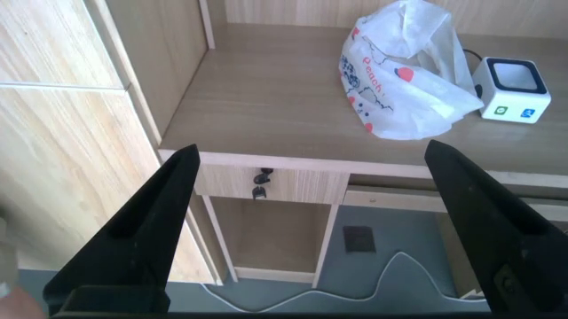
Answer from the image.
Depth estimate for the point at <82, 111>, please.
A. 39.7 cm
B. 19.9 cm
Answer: A
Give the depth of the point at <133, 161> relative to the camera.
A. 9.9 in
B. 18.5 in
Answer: B
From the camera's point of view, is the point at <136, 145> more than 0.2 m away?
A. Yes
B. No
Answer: A
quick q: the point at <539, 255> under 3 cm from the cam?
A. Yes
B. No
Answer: B
